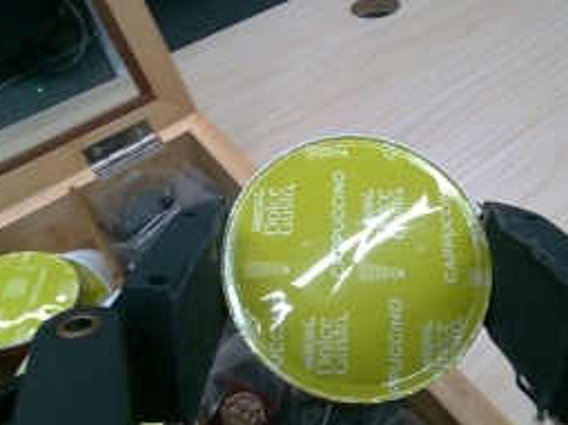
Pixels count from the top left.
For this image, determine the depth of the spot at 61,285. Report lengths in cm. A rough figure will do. roughly 23 cm
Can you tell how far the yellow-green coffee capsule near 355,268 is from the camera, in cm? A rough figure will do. roughly 9 cm
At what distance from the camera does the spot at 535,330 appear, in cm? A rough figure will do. roughly 8 cm
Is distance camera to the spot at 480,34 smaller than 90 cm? yes
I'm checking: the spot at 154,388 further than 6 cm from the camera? yes
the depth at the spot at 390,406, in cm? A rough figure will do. roughly 18 cm
